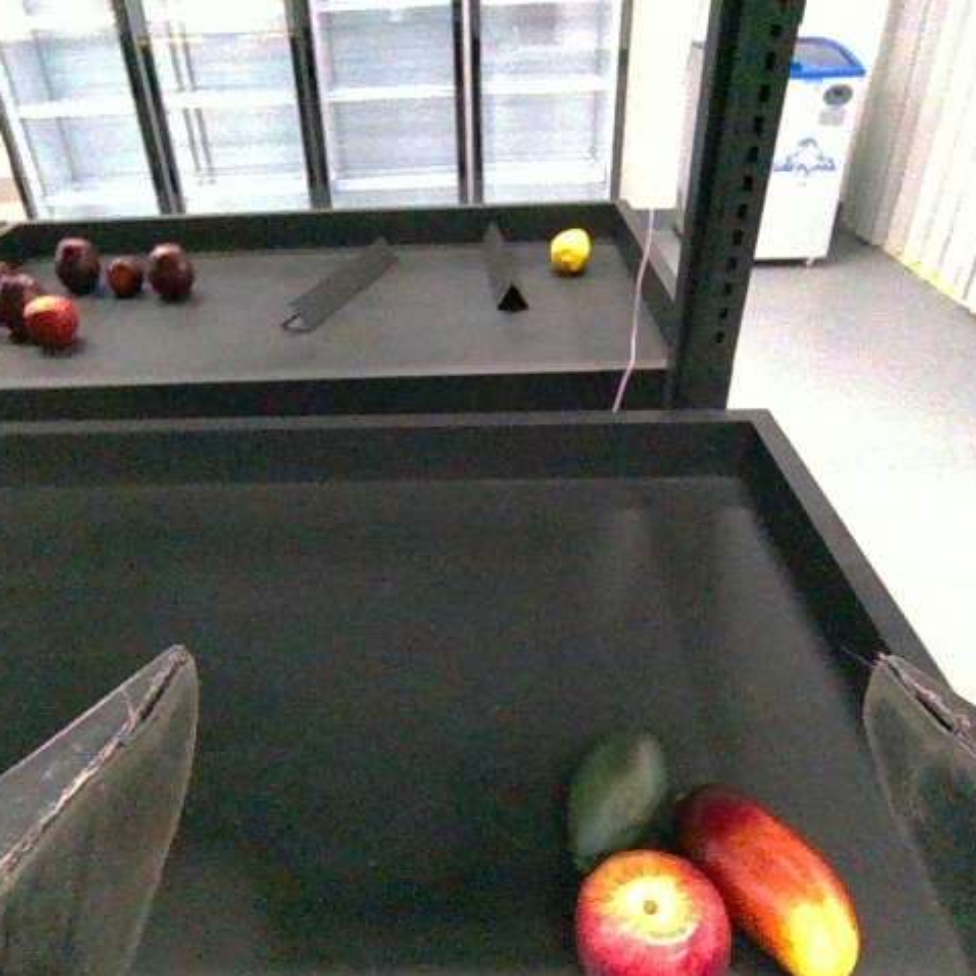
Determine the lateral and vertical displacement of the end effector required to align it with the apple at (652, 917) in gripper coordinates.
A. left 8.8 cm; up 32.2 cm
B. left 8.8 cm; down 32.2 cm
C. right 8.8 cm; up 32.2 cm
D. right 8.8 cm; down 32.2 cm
D.

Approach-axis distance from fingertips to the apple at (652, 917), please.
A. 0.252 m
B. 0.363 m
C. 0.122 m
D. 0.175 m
D.

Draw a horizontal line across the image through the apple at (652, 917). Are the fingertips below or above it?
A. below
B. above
B.

